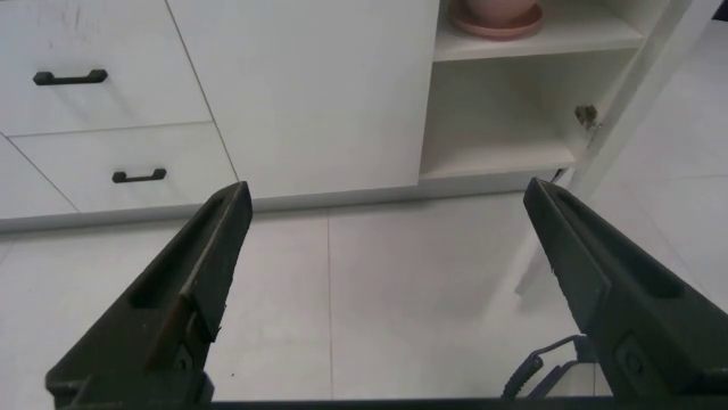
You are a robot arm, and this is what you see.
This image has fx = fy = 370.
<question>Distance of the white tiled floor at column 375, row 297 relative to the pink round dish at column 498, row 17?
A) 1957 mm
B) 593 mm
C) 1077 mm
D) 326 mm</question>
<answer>B) 593 mm</answer>
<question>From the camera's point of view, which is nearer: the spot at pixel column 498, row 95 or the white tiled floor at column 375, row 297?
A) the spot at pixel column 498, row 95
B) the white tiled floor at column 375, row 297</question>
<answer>B) the white tiled floor at column 375, row 297</answer>
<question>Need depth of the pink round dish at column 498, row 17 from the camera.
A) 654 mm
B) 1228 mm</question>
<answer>A) 654 mm</answer>
